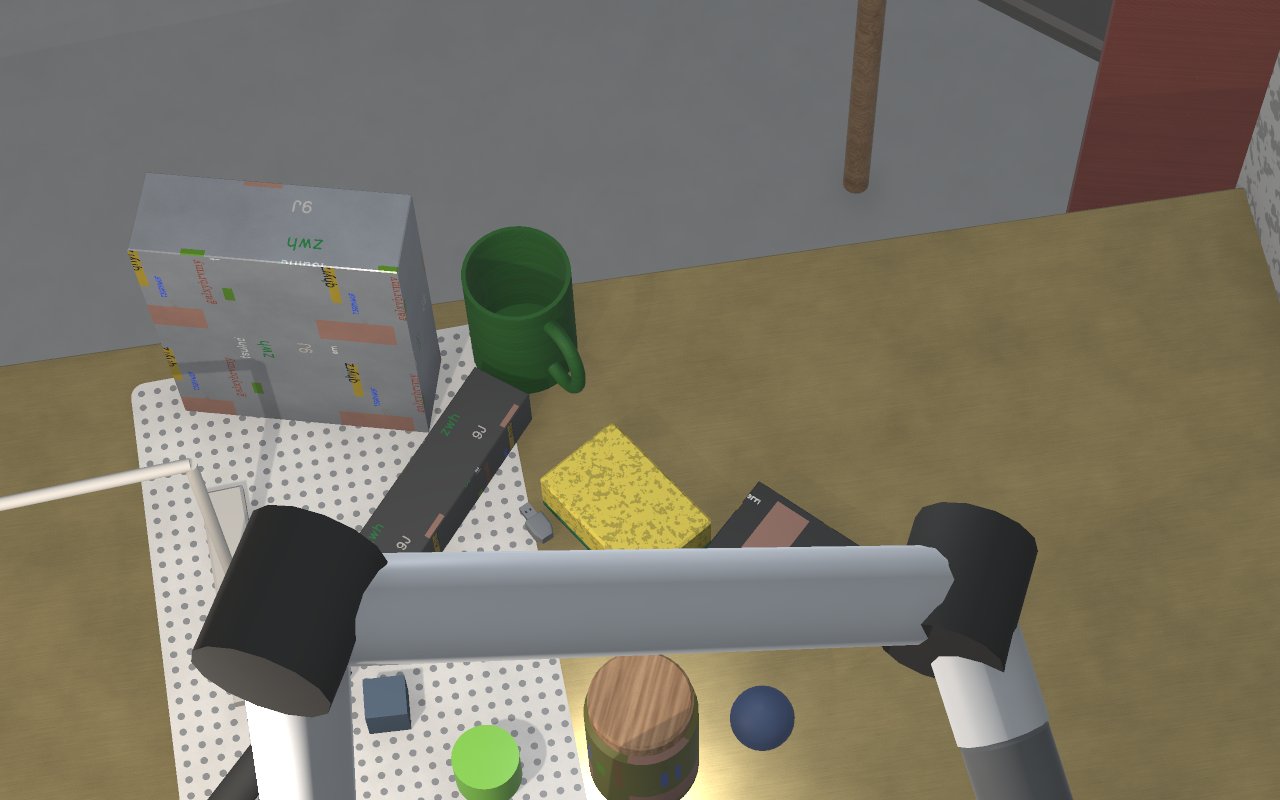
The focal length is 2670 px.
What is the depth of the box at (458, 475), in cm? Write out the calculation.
True size ~ 5.4 cm
Edges: (419, 448), (482, 492)
Size in the image = sqrt((482 - 419)**2 + (492 - 448)**2) = 77 px
Distance = focal length * true size / size in the image = 2670 * 5.4 / 77 = 187.2 cm
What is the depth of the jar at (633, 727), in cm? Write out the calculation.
True size ~ 7.1 cm
Edges: (585, 727), (698, 727)
Size in the image = 698 - 585 = 113 px
Distance = focal length * true size / size in the image = 2670 * 7.1 / 113 = 167.8 cm
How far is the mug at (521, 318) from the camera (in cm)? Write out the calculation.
True size ~ 12.2 cm
Edges: (509, 227), (532, 392)
Size in the image = sqrt((532 - 509)**2 + (392 - 227)**2) = 167 px
Distance = focal length * true size / size in the image = 2670 * 12.2 / 167 = 195.1 cm
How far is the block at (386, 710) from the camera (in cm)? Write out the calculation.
True size ~ 3.7 cm
Edges: (383, 677), (389, 731)
Size in the image = sqrt((389 - 383)**2 + (731 - 677)**2) = 54 px
Distance = focal length * true size / size in the image = 2670 * 3.7 / 54 = 182.9 cm
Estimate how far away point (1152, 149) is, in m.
2.345
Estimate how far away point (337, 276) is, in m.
1.706
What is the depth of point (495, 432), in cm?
184.2
